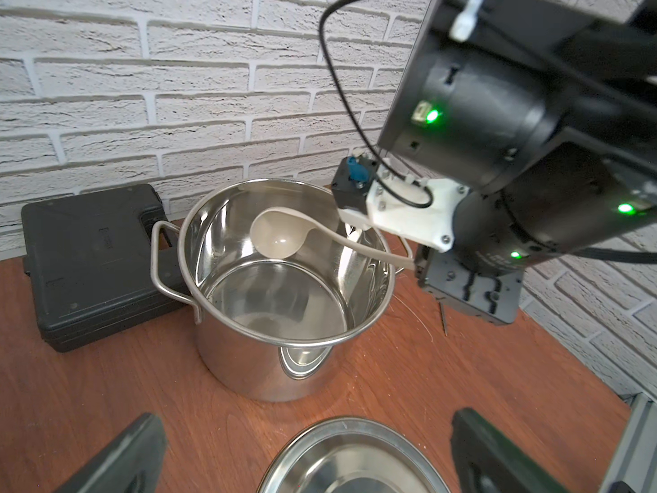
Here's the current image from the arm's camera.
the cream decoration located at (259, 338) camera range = No cream decoration in this image.
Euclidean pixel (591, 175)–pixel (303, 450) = 14.8 in.
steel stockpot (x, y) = (258, 373)
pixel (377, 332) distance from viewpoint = 20.5 in.
